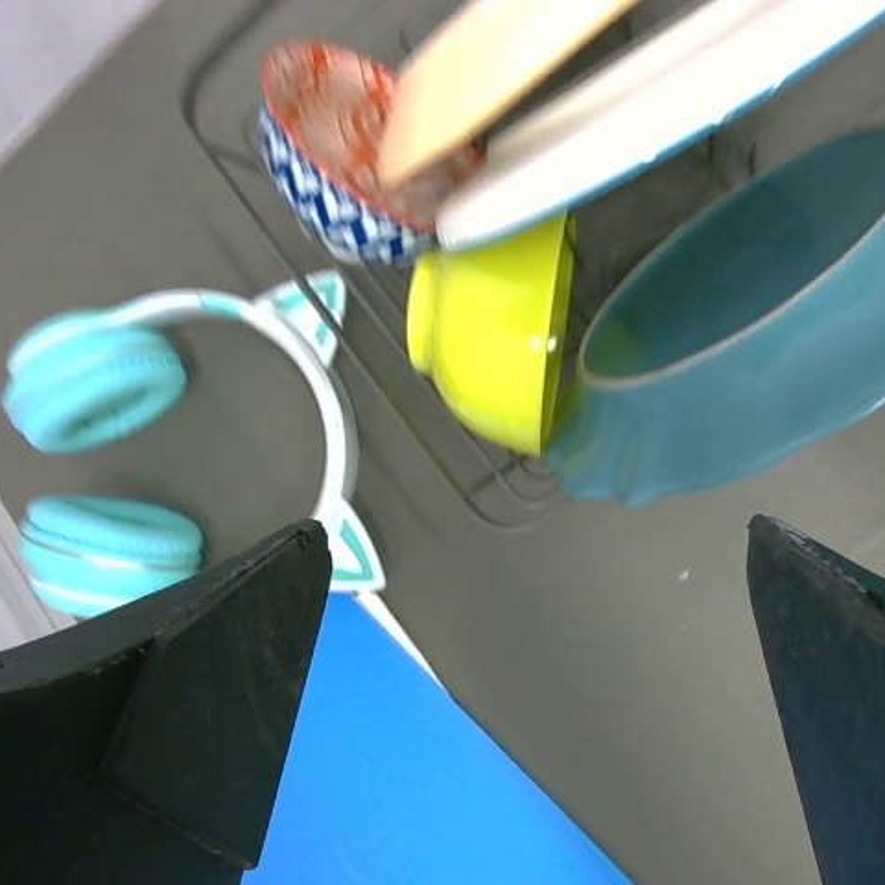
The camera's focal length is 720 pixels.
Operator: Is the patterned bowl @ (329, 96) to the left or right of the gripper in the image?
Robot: left
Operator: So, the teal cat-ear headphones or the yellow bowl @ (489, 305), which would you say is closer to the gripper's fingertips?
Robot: yellow bowl
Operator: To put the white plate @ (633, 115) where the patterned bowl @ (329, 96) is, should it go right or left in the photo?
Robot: left
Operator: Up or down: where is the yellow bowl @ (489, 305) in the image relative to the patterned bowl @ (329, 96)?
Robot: down
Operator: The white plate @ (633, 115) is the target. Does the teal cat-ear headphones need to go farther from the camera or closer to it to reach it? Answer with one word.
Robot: closer
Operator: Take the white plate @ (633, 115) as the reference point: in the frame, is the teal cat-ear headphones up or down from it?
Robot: down
